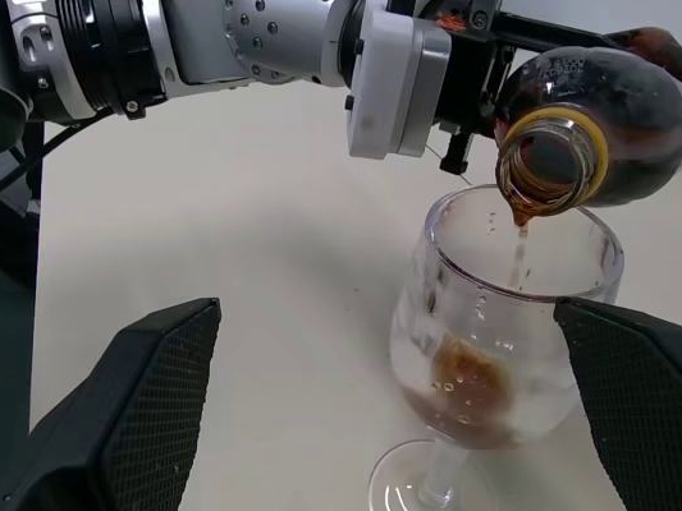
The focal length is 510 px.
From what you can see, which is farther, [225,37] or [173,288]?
[173,288]

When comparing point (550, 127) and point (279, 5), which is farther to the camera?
point (279, 5)

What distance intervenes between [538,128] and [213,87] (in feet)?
0.58

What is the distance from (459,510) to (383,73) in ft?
0.68

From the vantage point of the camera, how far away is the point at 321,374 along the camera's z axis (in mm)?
304

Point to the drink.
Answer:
[521, 245]

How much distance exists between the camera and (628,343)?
80 mm

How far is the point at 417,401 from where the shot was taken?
0.673 feet

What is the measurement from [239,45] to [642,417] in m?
0.22

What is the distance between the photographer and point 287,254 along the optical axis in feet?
1.26

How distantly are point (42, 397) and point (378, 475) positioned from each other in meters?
0.19

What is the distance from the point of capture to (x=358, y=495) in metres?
0.25

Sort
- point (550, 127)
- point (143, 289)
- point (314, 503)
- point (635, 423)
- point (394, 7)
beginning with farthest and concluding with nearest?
point (143, 289) > point (314, 503) > point (394, 7) > point (550, 127) > point (635, 423)

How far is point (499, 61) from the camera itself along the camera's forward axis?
185 mm

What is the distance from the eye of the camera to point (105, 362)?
71 mm

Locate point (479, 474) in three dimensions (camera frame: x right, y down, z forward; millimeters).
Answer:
(72, 115, 261)

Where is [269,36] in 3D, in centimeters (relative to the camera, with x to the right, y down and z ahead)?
(-3.2, -9.8, 22.5)

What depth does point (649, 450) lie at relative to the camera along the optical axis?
72 millimetres
